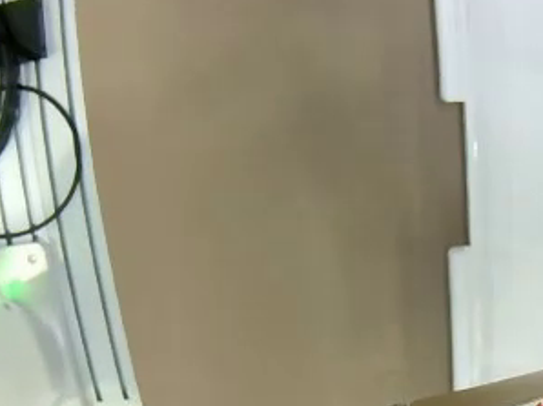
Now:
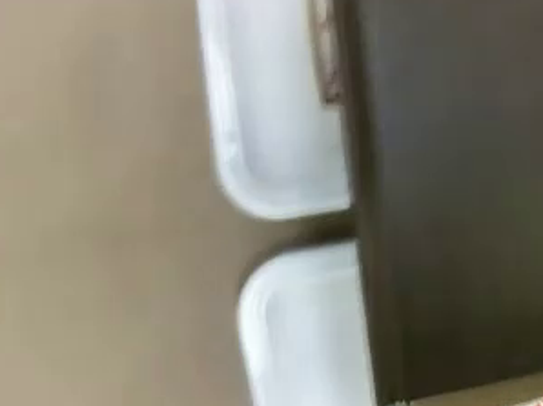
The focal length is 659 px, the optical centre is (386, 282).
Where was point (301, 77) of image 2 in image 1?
out of view
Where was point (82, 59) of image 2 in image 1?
out of view
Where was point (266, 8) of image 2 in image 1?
out of view
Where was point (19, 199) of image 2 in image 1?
out of view
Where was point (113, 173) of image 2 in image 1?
out of view
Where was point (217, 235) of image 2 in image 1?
out of view
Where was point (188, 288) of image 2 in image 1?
out of view
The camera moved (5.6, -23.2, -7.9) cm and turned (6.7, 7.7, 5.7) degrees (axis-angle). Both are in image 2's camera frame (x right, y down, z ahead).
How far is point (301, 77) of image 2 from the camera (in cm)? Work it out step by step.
Match in image 1: out of view, so can't triangulate
Depth by eye ≈ 46.4 cm
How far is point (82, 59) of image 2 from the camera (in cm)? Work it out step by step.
Match in image 1: out of view, so can't triangulate
Depth by eye ≈ 42.8 cm
